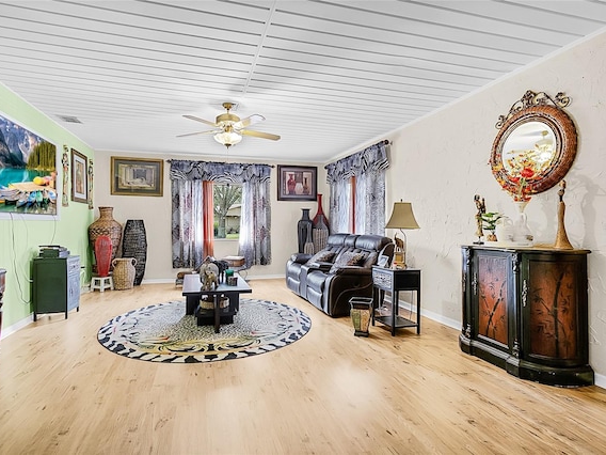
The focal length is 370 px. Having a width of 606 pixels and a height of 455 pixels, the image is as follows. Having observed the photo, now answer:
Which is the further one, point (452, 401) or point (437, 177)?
point (437, 177)

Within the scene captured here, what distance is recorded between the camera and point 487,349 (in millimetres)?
3131

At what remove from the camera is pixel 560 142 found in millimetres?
2911

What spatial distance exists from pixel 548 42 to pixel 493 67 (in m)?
0.49

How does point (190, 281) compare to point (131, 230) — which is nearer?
point (190, 281)

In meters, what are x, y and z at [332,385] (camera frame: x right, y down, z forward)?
(0.21, 1.14, 2.67)

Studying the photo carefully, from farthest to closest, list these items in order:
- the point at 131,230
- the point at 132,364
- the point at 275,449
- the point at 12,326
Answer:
the point at 131,230
the point at 12,326
the point at 132,364
the point at 275,449

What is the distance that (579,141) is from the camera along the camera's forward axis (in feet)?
9.21

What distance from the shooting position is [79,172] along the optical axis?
5.80m

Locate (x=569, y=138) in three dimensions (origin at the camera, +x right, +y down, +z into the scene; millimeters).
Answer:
(2038, -683, 2844)

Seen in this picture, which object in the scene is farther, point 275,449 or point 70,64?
point 70,64

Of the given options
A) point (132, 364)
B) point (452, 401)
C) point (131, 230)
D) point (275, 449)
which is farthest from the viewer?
point (131, 230)

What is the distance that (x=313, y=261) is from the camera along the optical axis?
576cm

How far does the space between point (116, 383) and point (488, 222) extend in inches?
130

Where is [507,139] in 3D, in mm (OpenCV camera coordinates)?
(1864, -804, 3384)

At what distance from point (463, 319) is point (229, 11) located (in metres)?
3.14

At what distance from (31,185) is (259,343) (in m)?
3.14

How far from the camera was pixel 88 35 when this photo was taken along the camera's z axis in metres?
2.63

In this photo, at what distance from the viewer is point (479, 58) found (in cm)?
306

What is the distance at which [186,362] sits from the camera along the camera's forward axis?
120 inches

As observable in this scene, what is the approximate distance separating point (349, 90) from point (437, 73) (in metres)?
0.86

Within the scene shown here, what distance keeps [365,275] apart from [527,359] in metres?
2.12

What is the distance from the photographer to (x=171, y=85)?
358cm
